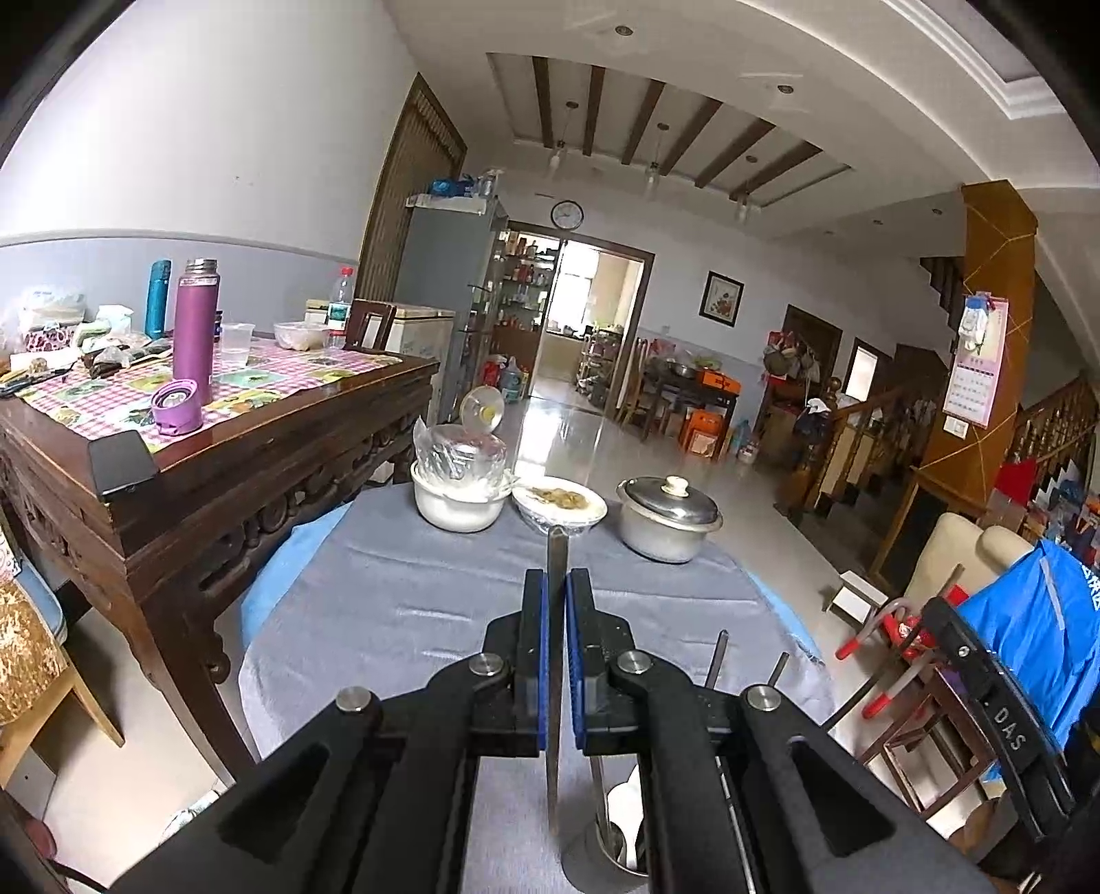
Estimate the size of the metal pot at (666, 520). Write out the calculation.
True span ≈ 20.2 cm
Edges: (619, 521), (722, 518)
Span in pixels = √((722 - 619)² + (521 - 518)²) = 103 px
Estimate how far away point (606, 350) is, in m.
5.04
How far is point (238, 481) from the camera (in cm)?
40.9
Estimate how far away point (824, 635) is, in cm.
159.6
